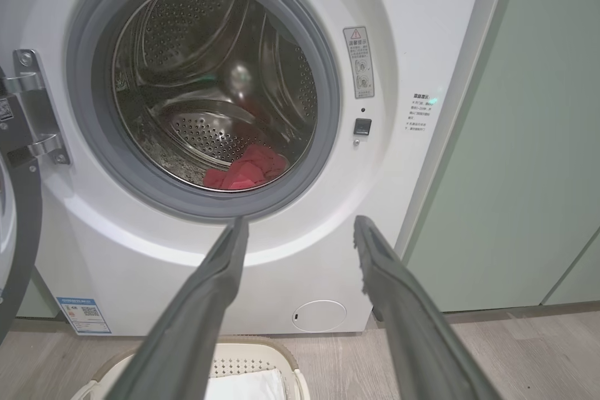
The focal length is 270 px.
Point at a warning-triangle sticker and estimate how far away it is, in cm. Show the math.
Location: (358, 61)
Edge pixels: (354, 27), (367, 98)
Span in pixels = √((367 − 354)² + (98 − 27)²) = 72 px
Real span ≈ 8.2 cm
Distance from the camera = focal length × real span / span in pixels = 270 × 8.2 / 72 = 30.8 cm
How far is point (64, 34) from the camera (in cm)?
28.4
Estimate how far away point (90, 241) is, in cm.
41.3
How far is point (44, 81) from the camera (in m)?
0.303
